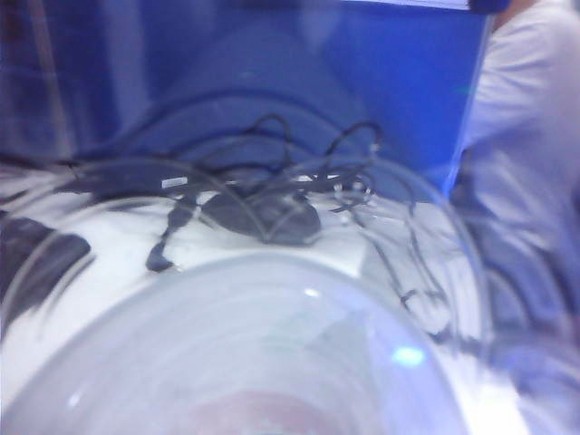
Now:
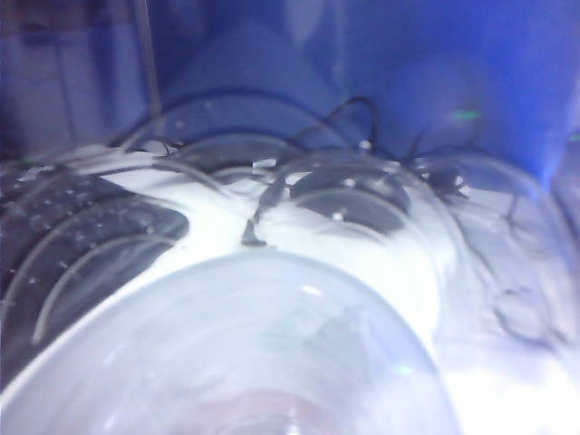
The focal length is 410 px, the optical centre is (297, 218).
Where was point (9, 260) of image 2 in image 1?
out of view
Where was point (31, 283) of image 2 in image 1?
out of view
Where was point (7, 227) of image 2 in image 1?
out of view
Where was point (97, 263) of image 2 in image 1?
out of view
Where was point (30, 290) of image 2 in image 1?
out of view
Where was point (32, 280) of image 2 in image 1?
out of view
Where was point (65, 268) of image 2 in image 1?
out of view
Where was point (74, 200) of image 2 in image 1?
out of view
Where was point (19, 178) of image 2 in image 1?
out of view
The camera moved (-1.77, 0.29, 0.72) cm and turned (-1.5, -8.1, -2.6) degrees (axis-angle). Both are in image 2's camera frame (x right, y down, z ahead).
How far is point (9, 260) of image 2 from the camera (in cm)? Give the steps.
Same point in image 1: out of view, so can't triangulate
Depth: about 24.0 cm
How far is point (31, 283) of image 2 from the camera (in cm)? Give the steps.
Same point in image 1: out of view, so can't triangulate
Depth: about 23.0 cm
